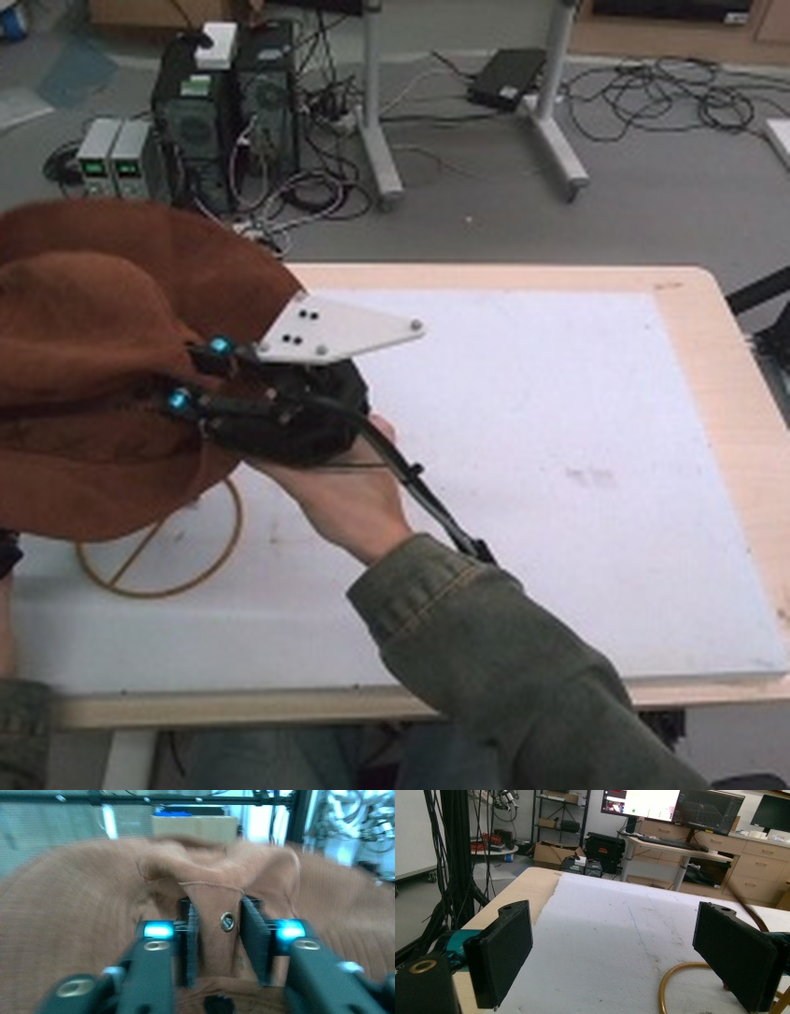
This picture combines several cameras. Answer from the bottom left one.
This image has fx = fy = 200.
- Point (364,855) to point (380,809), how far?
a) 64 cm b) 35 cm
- a
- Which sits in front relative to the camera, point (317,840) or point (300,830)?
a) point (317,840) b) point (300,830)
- b
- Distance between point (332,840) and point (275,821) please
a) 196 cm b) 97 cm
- a
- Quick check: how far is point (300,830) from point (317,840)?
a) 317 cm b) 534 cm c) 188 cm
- c
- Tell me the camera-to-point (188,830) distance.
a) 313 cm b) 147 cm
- b
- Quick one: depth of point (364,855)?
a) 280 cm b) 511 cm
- a
